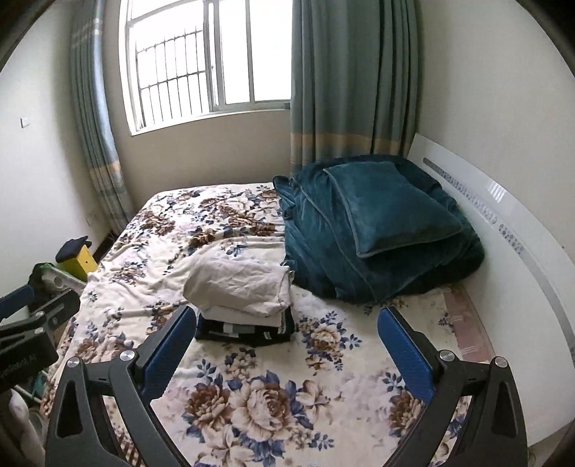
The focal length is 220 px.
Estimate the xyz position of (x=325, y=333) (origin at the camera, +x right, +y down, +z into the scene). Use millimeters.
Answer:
(134, 348, 717)

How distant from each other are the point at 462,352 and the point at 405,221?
575mm

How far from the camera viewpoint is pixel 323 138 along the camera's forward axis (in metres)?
1.51

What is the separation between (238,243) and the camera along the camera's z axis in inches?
42.76

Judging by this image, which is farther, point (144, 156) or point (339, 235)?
point (144, 156)

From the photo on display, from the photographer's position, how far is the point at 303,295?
87.0 centimetres

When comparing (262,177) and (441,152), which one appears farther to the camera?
(262,177)

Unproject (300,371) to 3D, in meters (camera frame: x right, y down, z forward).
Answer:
(0.041, 0.426, 0.596)

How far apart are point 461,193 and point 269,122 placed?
1400mm

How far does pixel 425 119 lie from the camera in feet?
4.16

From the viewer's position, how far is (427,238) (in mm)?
692

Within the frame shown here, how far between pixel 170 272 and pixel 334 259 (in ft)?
2.26

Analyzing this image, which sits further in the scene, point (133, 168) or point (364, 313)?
point (133, 168)

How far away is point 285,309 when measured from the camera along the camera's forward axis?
677 millimetres

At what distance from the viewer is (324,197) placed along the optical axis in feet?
3.53

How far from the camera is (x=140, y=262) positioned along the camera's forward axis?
906 millimetres

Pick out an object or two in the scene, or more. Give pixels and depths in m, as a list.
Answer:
- pillow (378, 222): 0.758 m
- floral sheet (258, 396): 0.521 m
- crumpled white garment (240, 284): 0.688 m

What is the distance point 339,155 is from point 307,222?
784 millimetres
